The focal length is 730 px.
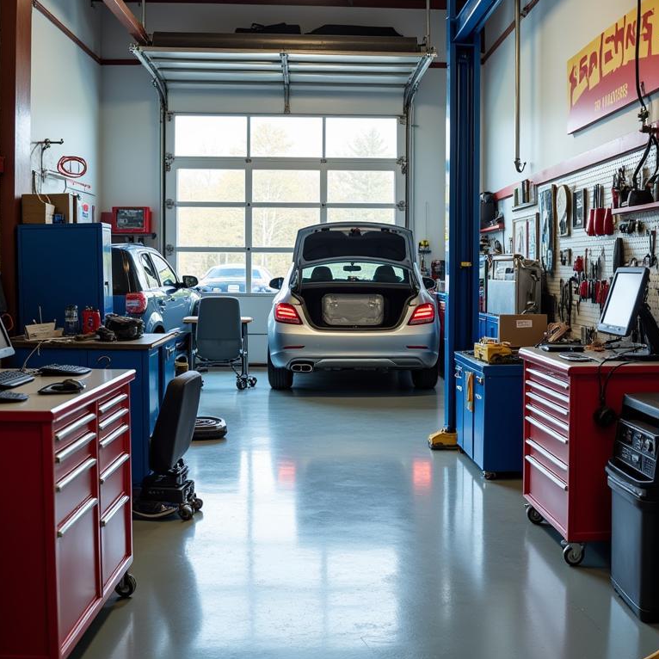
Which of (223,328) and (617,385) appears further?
(223,328)

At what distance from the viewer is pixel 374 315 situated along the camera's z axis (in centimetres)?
716

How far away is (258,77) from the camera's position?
9300mm

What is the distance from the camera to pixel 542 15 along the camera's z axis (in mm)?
6585

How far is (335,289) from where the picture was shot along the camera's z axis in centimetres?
717

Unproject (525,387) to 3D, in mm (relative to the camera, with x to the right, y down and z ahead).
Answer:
(1033, 306, 3890)

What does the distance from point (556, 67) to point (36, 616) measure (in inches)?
225

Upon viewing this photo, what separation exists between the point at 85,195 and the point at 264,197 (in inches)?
90.2

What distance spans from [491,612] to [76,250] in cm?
333

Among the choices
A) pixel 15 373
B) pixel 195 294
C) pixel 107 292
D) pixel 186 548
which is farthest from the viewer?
pixel 195 294

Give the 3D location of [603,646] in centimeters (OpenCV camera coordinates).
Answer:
(92, 107, 249)

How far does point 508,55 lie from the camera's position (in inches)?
310

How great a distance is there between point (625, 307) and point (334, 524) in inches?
69.0

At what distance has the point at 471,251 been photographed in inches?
211

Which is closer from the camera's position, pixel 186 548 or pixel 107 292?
pixel 186 548

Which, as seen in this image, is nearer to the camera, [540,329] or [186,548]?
[186,548]

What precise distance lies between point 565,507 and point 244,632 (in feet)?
4.94

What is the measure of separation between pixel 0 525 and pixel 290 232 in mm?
7921

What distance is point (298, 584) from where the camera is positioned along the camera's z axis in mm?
2985

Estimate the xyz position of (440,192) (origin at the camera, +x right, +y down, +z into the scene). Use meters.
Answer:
(1.48, -1.84, 9.83)

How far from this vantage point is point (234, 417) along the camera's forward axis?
6260 millimetres

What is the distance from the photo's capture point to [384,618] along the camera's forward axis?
268cm

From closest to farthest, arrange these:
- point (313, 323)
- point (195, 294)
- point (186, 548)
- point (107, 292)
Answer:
point (186, 548), point (107, 292), point (313, 323), point (195, 294)
